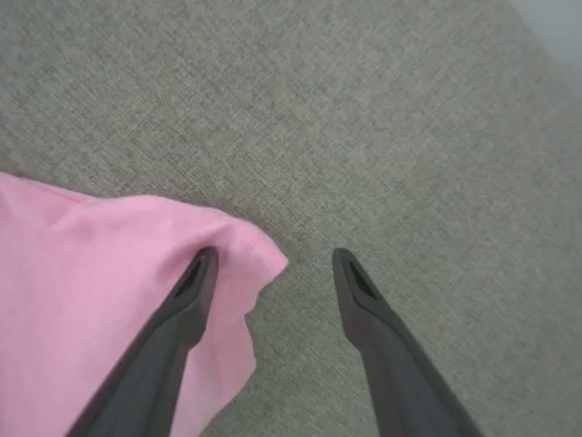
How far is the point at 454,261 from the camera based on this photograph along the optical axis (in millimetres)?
153

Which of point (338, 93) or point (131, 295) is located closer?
point (131, 295)

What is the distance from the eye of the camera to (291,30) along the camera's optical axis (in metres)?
0.13

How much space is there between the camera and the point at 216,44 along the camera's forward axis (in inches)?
4.77

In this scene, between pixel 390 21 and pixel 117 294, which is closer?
pixel 117 294

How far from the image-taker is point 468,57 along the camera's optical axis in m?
0.16

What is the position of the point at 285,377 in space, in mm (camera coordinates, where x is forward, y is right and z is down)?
(133, -2, 71)

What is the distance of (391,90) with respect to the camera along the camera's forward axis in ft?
0.47

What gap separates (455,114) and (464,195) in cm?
4.1

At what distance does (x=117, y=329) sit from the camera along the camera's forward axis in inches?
4.27

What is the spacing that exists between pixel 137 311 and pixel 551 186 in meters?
0.22

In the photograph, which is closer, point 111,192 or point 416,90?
point 111,192

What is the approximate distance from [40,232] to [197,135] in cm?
6.9

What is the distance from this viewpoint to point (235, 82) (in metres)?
0.12

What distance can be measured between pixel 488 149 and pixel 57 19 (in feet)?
0.67

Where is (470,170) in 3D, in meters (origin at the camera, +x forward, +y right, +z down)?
(0.155, 0.091, -0.024)

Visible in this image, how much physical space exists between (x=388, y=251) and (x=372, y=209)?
0.85 inches

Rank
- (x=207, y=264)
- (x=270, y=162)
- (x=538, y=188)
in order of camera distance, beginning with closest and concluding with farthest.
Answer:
(x=207, y=264), (x=270, y=162), (x=538, y=188)

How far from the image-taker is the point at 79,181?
11.0cm

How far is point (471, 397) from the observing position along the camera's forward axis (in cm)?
15.9

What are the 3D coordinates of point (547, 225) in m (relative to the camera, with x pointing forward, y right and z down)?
(0.170, 0.143, 0.004)

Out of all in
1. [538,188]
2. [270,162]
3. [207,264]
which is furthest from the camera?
[538,188]

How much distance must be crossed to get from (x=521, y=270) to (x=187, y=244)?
17.3 cm
